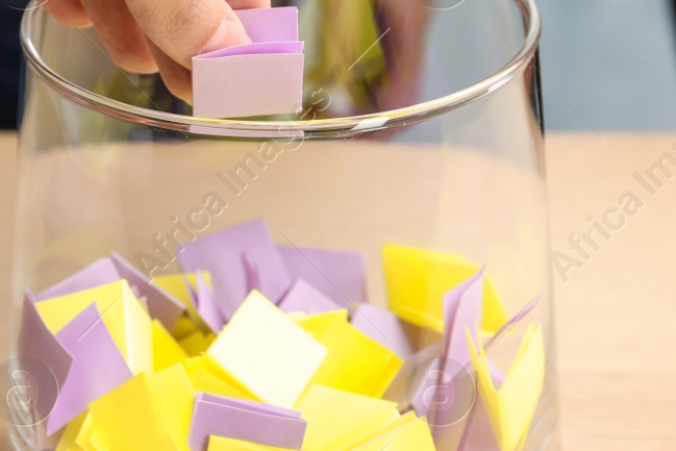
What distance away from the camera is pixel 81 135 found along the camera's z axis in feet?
1.37

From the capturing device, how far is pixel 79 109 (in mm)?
409

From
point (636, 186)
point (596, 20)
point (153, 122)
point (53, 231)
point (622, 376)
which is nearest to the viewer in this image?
point (153, 122)

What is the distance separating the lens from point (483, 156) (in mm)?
434

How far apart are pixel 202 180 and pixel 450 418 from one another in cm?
11

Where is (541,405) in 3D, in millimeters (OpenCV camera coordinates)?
(70, 62, 468)

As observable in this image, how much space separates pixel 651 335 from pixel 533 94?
0.74 ft

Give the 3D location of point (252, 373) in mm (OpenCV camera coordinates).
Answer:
(-28, 47, 427)

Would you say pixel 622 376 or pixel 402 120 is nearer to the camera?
pixel 402 120

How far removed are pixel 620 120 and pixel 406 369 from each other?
1.77 meters

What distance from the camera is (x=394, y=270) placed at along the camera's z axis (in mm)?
475

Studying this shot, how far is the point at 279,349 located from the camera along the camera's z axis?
1.43 feet

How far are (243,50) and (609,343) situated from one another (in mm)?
279

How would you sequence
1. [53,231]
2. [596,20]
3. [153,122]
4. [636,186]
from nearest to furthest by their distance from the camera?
[153,122], [53,231], [636,186], [596,20]

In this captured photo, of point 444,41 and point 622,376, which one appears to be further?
point 622,376

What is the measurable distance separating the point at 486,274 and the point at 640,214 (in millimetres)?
289

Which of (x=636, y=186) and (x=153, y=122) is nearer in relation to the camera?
(x=153, y=122)

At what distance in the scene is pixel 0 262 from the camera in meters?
0.67

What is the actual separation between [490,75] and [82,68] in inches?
5.9

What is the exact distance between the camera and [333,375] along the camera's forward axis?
448 millimetres

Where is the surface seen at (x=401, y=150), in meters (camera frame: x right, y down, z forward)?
(0.02, -0.02, 0.41)

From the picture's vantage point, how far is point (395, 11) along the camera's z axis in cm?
53

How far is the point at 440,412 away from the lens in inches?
16.9
